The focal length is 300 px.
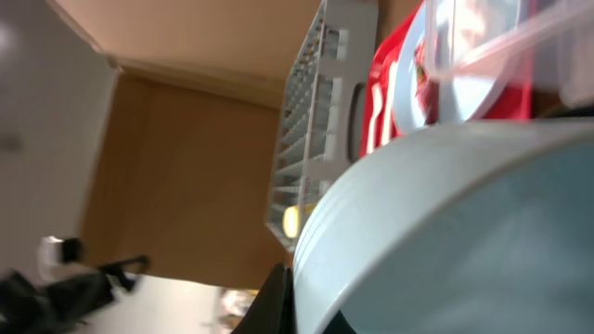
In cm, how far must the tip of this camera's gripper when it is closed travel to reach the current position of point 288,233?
46.6

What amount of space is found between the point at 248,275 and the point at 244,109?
0.619 m

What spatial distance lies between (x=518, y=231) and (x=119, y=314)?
2872mm

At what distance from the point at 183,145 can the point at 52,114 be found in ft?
5.910

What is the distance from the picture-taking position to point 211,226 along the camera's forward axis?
1085mm

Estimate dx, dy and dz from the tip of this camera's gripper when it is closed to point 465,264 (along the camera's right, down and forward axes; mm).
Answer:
(73, 7, 32)

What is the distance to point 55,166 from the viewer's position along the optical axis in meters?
2.189

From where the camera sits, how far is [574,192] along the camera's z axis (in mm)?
99

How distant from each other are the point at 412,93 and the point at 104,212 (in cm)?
108.2

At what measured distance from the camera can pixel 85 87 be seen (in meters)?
2.263

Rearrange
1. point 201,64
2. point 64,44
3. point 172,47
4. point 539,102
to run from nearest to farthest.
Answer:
point 539,102
point 172,47
point 201,64
point 64,44

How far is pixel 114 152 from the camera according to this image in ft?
3.533

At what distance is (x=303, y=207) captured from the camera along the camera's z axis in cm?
51.3

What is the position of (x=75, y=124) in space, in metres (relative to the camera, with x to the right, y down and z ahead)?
(-1.634, -0.309, 2.230)

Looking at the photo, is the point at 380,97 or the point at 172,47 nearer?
the point at 380,97

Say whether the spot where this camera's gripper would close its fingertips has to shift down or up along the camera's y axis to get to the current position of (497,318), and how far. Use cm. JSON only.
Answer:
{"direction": "down", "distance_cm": 2.6}

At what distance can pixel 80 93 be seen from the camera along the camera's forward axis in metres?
2.255

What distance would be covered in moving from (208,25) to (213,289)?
2.170 metres

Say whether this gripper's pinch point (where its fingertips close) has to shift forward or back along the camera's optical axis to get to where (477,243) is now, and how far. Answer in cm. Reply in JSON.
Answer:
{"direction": "forward", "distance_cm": 2.9}

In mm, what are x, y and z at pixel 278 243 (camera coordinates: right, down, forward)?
(-56, 286, 1111)

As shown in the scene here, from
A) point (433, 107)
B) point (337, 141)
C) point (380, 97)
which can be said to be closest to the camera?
point (433, 107)

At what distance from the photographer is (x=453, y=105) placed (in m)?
0.303

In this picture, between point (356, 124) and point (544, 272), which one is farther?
point (356, 124)

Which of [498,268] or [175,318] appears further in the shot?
[175,318]

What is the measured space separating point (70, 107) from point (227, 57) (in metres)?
1.909

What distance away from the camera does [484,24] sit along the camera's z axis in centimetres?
18.3

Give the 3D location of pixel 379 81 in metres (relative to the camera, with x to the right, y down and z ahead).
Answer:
(0.138, -0.138, 0.488)
